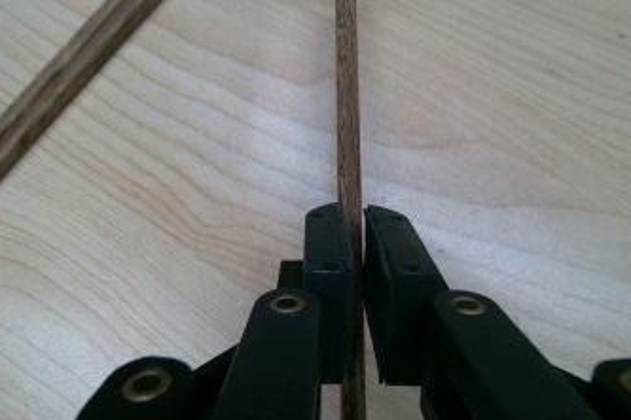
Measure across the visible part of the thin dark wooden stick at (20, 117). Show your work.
Physical size ≈ 1.4 cm
Edges: (9, 107), (40, 135)
Size in the image = sqrt((40 - 9)^2 + (135 - 107)^2) = 42 px
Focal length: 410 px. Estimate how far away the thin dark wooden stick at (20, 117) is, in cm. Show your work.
Depth = focal length * physical size / size in the image = 410 * 1.4 / 42 = 13.7 cm
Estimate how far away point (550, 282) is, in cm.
13.3
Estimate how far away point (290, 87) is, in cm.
15.3
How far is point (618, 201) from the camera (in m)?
0.141
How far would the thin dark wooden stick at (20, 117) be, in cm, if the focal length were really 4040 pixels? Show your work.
Depth = focal length * physical size / size in the image = 4040 * 1.4 / 42 = 134.7 cm
